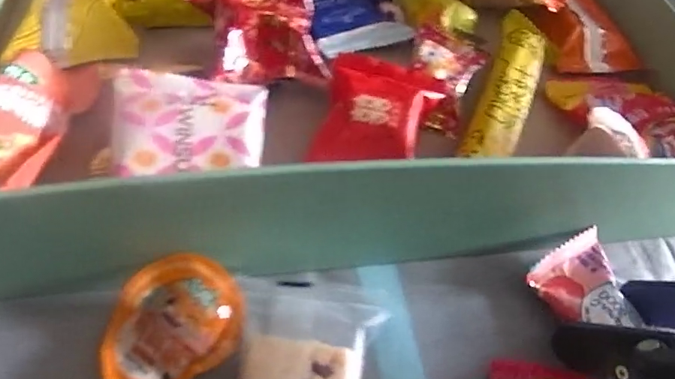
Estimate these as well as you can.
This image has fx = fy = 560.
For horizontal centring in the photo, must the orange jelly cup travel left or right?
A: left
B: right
B
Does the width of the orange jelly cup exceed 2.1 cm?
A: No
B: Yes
B
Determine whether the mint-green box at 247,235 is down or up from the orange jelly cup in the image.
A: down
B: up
B
